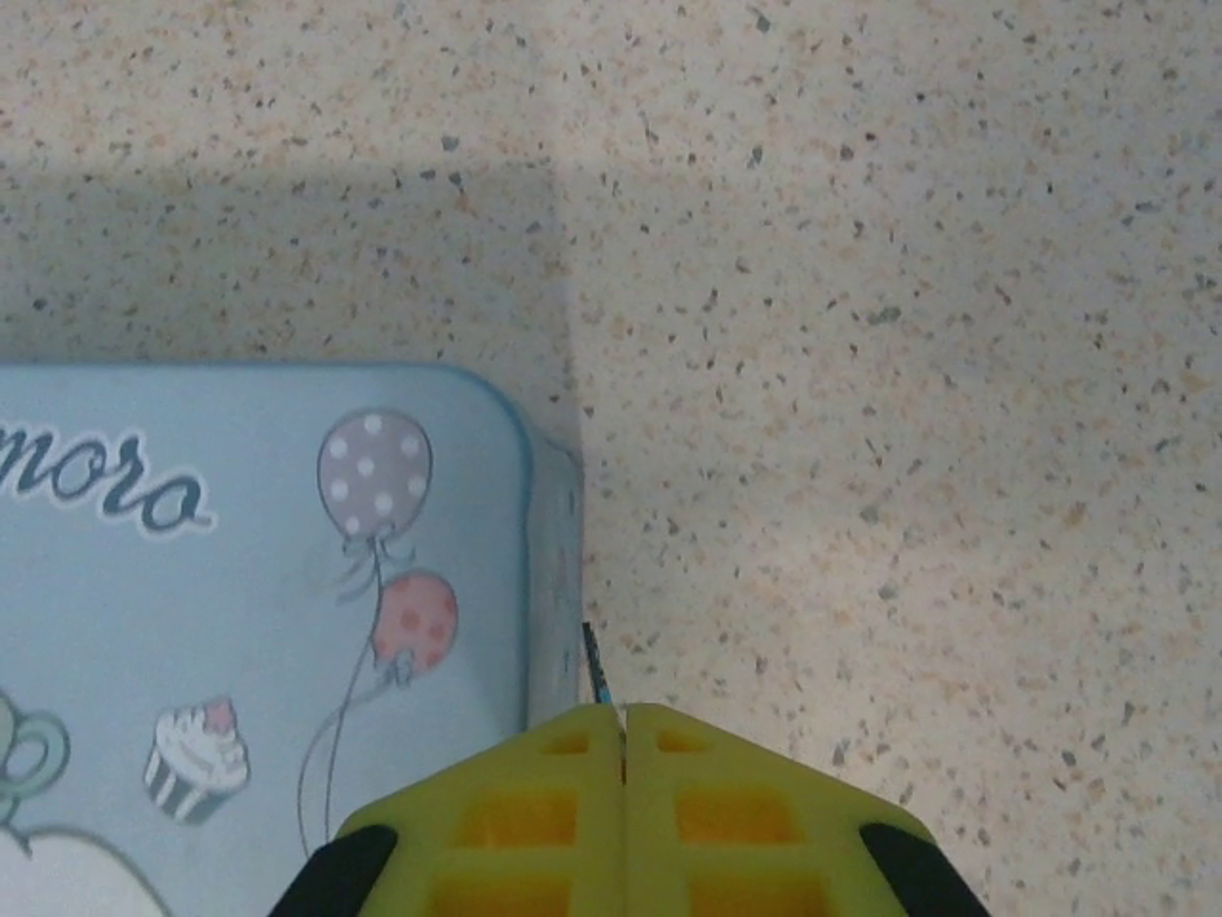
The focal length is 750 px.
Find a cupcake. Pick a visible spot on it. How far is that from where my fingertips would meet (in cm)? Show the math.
Where the fingertips would meet: pixel (624, 743), depth ≈ 9.3 cm
Cupcake: pixel (197, 749), depth ≈ 9.5 cm
Forward = object depth - fingertip depth = 9.5 - 9.3 = 0.2 cm
Right of the fingertips ≈ -5.5 cm
Down from the fingertips ≈ 0.2 cm
Total distance = sqrt(forward^2 + right^2 + down^2) = sqrt(0.2^2 + (-5.5)^2 + 0.2^2) = 5.5 cm
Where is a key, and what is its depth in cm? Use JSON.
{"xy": [594, 663], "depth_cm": 16.2}
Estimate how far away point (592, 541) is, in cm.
16.8
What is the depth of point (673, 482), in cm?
16.8
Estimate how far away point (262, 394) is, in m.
0.097
